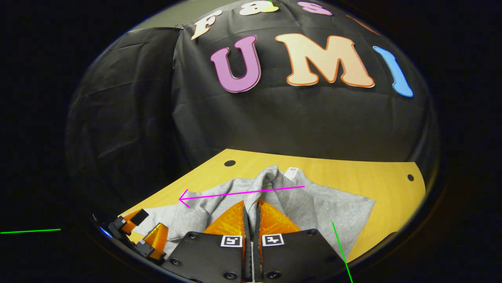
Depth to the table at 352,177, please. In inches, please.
The table at 352,177 lies at roughly 13.2 inches from the camera.
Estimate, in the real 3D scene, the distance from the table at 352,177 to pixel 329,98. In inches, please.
From the table at 352,177 to pixel 329,98 it is 13.8 inches.
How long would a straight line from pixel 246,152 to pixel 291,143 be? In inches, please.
Straight-line distance, pixel 246,152 to pixel 291,143: 10.3 inches.
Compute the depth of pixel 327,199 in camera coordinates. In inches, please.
Seen from the camera, pixel 327,199 lies at a depth of 10.4 inches.
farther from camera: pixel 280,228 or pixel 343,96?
Of pixel 280,228 and pixel 343,96, the more distant from the viewpoint is pixel 343,96.
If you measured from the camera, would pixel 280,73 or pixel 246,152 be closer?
Between pixel 280,73 and pixel 246,152, the lens is nearest to pixel 280,73.
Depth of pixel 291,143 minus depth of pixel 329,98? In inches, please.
Depth-wise, pixel 291,143 exceeds pixel 329,98 by 6.8 inches.
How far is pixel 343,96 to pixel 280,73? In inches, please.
The Euclidean distance from pixel 343,96 to pixel 280,73 measures 11.0 inches.
